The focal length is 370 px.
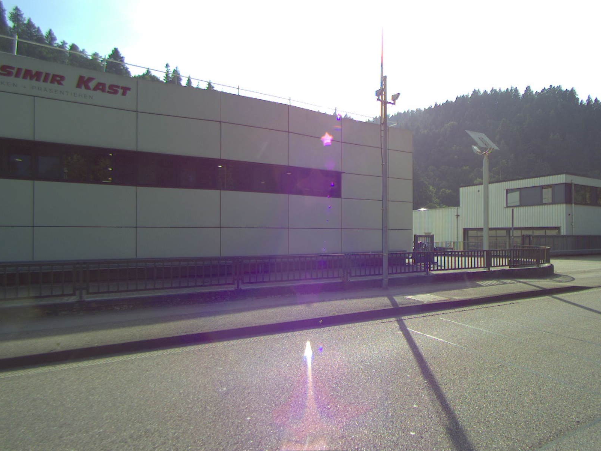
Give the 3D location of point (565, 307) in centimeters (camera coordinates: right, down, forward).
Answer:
(516, 152, 683)

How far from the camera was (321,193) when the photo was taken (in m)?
17.6

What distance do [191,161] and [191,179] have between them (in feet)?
2.24

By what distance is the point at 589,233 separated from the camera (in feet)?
96.8

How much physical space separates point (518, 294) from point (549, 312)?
1870 millimetres

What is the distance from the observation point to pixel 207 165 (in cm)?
1550

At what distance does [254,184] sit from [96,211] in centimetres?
602

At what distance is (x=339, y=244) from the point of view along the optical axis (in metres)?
18.1

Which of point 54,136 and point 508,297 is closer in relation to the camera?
point 508,297

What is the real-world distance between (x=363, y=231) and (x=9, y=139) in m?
14.3

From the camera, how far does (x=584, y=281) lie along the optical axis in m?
9.84

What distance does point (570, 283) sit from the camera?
9.22 metres

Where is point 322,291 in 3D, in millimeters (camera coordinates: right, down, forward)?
(473, 1354, 7924)

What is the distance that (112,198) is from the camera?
13.8 m

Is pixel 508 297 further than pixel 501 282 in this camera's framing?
No

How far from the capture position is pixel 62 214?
1311 cm

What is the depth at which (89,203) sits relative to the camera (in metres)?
13.5

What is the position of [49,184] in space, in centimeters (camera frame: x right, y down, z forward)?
(-833, -130, 1296)

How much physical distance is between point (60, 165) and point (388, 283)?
11826mm

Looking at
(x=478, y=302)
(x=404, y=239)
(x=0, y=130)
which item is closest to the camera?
(x=478, y=302)

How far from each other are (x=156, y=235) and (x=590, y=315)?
1335cm

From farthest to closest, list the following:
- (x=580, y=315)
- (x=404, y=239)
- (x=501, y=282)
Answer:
1. (x=404, y=239)
2. (x=501, y=282)
3. (x=580, y=315)

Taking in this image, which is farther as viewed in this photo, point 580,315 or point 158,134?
point 158,134
